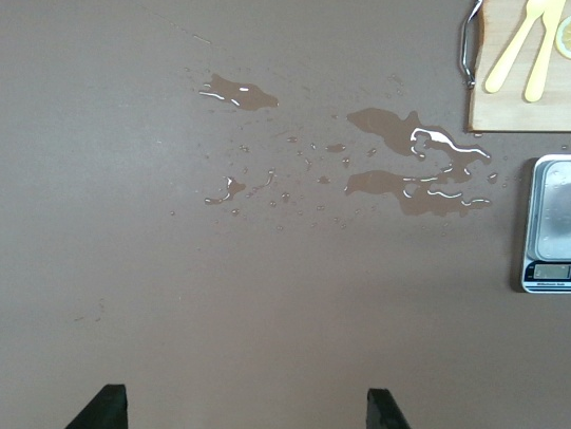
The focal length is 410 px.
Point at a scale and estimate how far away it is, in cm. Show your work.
Pixel: (567, 245)
Opposite edges: (564, 154), (564, 292)
Span in pixels = 292 - 154 = 138 px
Actual span ≈ 20.3 cm
Depth = focal length * actual span / span in pixels = 410 * 20.3 / 138 = 60.3 cm
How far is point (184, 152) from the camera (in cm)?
60.4
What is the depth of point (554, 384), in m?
0.661
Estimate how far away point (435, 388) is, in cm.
66.6
